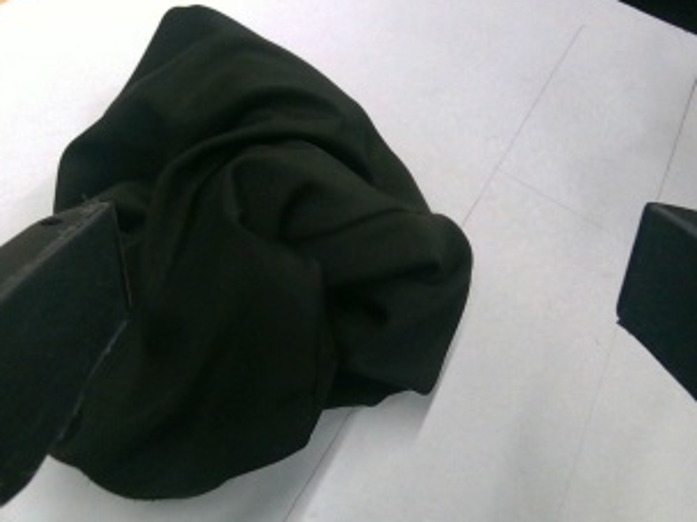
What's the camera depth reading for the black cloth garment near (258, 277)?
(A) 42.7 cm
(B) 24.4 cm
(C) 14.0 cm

(C) 14.0 cm

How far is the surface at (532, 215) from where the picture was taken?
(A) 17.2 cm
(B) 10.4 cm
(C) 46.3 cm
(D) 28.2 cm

(D) 28.2 cm

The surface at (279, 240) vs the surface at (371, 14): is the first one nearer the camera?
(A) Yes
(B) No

(A) Yes

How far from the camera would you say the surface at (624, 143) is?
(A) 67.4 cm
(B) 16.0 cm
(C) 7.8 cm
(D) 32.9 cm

(D) 32.9 cm

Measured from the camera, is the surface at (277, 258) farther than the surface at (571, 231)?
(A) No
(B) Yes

(A) No

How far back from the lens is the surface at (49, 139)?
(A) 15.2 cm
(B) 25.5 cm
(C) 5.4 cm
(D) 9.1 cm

(B) 25.5 cm

